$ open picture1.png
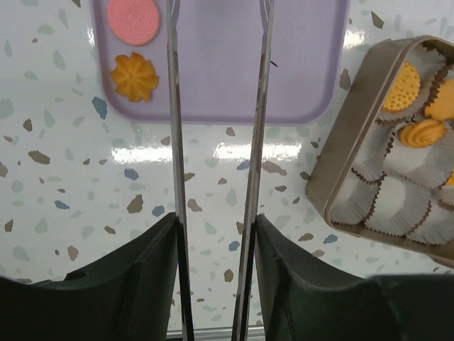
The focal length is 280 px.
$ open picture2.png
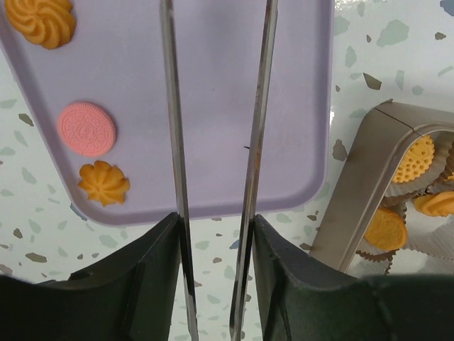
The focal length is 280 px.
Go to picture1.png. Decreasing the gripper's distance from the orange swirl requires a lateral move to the right.
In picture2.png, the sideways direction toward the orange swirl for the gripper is left.
